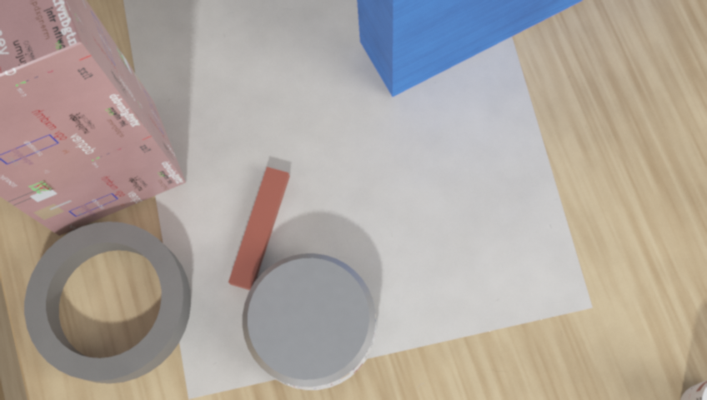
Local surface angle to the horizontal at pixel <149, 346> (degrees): 0°
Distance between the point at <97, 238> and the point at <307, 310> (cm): 15.1 cm
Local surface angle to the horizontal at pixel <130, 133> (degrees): 90°
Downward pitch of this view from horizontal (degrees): 74°
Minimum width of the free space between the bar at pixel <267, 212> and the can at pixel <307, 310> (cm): 0.5 cm
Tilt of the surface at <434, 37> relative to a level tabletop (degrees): 90°
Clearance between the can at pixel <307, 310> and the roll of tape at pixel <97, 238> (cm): 4.1 cm
